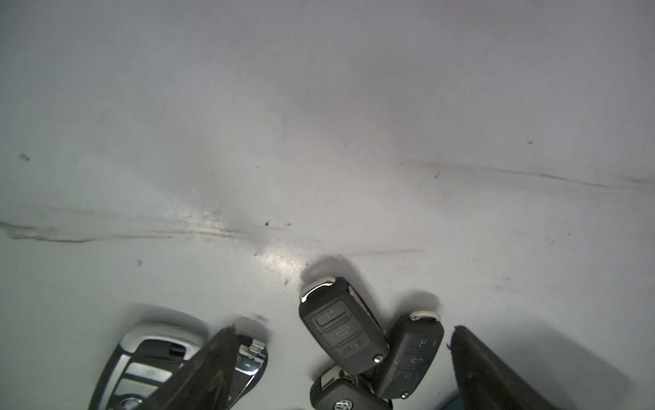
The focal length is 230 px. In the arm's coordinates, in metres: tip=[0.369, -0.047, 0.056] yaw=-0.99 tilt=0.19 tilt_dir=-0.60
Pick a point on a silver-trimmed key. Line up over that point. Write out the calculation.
Silver-trimmed key: pixel (145, 358)
Going straight down, the gripper lands at: (322, 269)
Offset right in the image ≈ -0.097 m
Offset up in the image ≈ -0.032 m
Image right, in the arm's axes = (cos(yaw), sin(yaw)) = (cos(-0.99), sin(-0.99)) = (0.549, -0.836)
Image up, in the arm's axes = (-sin(yaw), cos(yaw)) = (0.836, 0.549)
Move = offset right · image right + offset up · image up = -0.097 · (0.549, -0.836) + (-0.032) · (0.836, 0.549) = (-0.080, 0.064) m
Goal = tip + move = (0.369, -0.047) + (-0.080, 0.064) = (0.289, 0.017) m
Distance to move = √((-0.080)² + 0.064²) = 0.102 m
Already lined up (within 0.02 m)? 0.102 ≥ 0.02, so no
